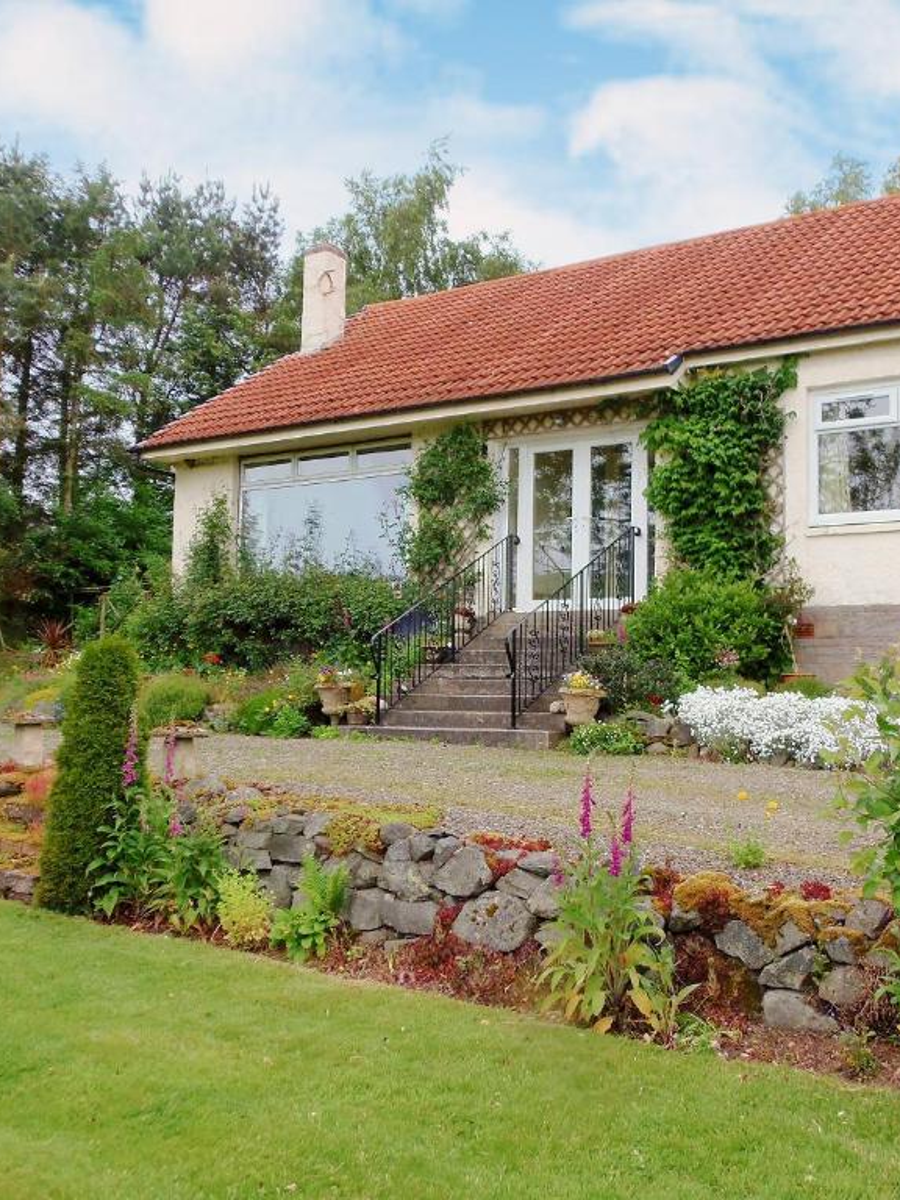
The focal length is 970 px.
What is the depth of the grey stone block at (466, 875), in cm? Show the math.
Edge pixels: (484, 852), (445, 895)
Real span ≈ 26.5 cm
Apparent span = √((484 - 445)² + (895 - 852)²) = 58 px
Depth = focal length × real span / apparent span = 970 × 26.5 / 58 = 443.2 cm
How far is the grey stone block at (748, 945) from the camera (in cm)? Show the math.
Edge pixels: (721, 929), (761, 968)
Real span ≈ 21.6 cm
Apparent span = √((761 - 721)² + (968 - 929)²) = 56 px
Depth = focal length × real span / apparent span = 970 × 21.6 / 56 = 374.1 cm
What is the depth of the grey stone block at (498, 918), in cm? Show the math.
Edge pixels: (452, 924), (535, 924)
Real span ≈ 36.0 cm
Apparent span = 535 - 452 = 83 px
Depth = focal length × real span / apparent span = 970 × 36.0 / 83 = 420.7 cm
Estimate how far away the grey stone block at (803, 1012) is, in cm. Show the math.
Edge pixels: (762, 1015), (837, 1023)
Real span ≈ 27.4 cm
Apparent span = √((837 - 762)² + (1023 - 1015)²) = 75 px
Depth = focal length × real span / apparent span = 970 × 27.4 / 75 = 354.4 cm
